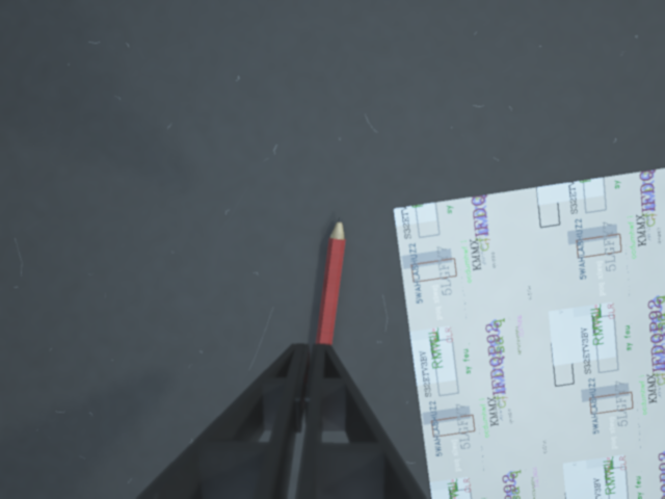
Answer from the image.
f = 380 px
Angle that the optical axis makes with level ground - 84 deg
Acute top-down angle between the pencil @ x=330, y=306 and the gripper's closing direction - 83 deg
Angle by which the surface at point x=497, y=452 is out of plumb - 90 deg
